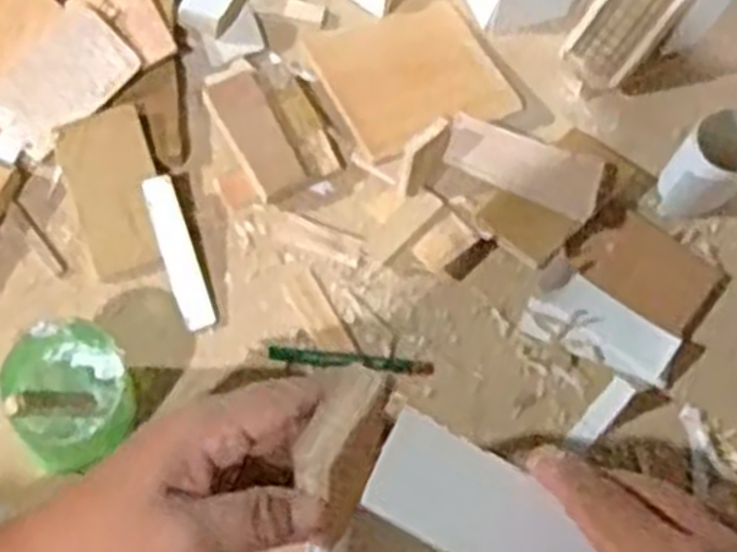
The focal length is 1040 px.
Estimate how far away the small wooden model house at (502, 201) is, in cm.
60.3
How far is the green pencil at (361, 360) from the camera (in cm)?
55.1
